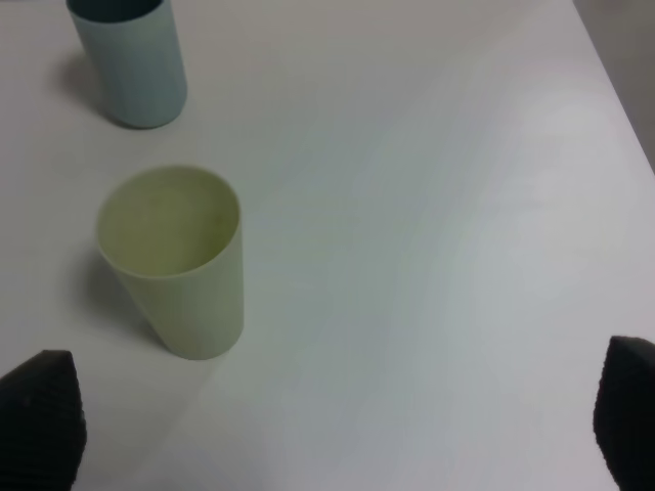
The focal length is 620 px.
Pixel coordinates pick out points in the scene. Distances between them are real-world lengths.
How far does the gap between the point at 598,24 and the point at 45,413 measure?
75.2cm

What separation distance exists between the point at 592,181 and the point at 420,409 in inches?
9.88

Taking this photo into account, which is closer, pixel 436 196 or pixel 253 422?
pixel 253 422

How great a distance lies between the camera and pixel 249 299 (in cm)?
42.9

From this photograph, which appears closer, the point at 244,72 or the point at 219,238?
the point at 219,238

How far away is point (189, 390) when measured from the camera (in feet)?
1.27

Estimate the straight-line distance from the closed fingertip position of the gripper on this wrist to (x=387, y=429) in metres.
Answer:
0.27

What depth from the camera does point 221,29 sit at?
0.60m

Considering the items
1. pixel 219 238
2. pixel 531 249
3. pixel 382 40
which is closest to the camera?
pixel 219 238

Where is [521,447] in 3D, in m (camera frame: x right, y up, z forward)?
(0.115, -0.121, 0.378)

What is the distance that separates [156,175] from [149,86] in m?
0.17

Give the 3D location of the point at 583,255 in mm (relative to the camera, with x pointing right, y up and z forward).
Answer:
(188, -7, 466)

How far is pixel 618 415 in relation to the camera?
11.6cm

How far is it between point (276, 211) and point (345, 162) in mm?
75

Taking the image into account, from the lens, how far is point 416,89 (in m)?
0.56

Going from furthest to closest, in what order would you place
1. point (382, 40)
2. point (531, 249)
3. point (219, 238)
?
point (382, 40)
point (531, 249)
point (219, 238)

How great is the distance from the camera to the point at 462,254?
1.509ft

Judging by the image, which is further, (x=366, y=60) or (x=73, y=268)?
(x=366, y=60)

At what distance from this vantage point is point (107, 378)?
1.277 feet

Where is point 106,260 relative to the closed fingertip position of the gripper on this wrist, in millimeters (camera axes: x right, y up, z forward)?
(-110, 23, 183)

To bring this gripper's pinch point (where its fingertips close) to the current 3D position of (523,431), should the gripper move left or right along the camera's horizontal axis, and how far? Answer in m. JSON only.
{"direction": "right", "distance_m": 0.116}

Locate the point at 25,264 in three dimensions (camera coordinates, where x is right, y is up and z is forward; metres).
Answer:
(-0.210, -0.012, 0.435)

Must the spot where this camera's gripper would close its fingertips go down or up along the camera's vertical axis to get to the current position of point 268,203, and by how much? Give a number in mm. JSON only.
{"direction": "up", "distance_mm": 63}

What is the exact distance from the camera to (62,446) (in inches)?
4.33

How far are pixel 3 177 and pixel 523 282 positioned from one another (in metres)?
0.40

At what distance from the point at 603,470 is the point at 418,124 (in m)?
0.30

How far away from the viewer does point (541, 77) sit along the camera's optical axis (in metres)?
0.58
